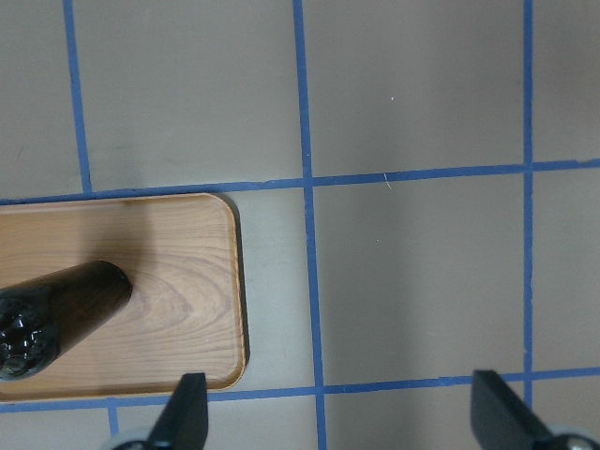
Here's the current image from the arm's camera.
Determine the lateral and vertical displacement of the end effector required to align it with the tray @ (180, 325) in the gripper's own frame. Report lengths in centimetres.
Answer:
Left 15.0 cm, down 8.9 cm.
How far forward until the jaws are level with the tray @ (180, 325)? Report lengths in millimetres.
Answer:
322 mm.
